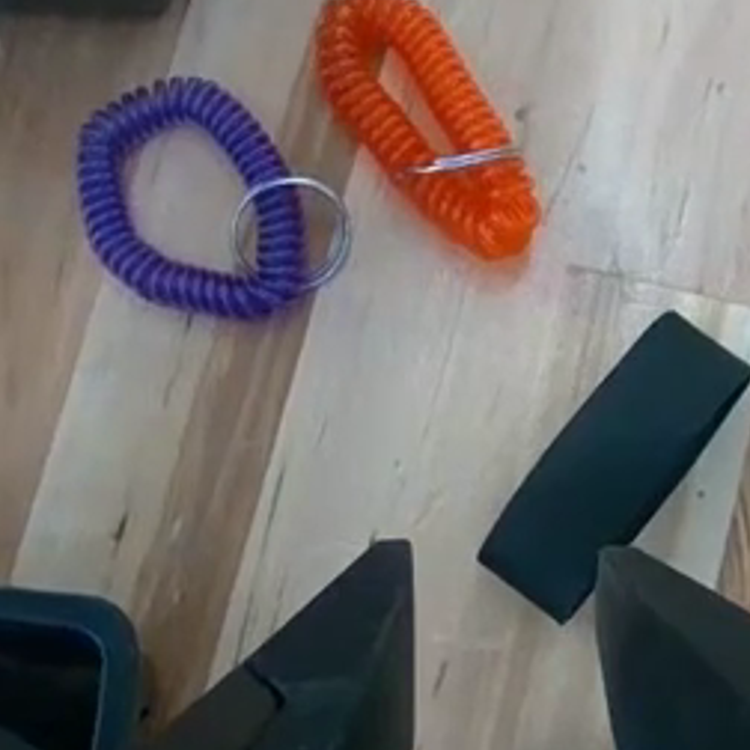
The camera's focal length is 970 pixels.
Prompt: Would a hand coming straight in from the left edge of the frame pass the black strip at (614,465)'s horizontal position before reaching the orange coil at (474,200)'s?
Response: No.

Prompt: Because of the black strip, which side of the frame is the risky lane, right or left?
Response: Right.

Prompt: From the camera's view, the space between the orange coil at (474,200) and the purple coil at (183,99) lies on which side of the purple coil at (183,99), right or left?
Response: Right.

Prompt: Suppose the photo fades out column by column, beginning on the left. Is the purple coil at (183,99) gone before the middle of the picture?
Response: Yes.

